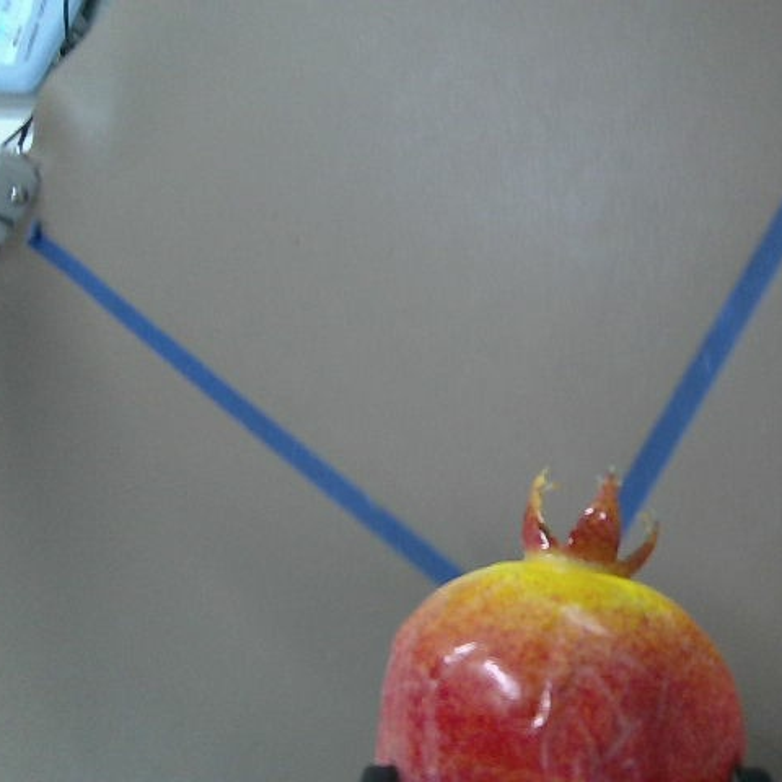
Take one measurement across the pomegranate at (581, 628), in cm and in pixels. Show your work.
Actual size ≈ 6.1 cm
Endpoints: (399, 628), (699, 628)
Size in the image = 699 − 399 = 300 px
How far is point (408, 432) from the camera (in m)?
0.30
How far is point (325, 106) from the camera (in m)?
0.36
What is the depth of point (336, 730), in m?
0.28
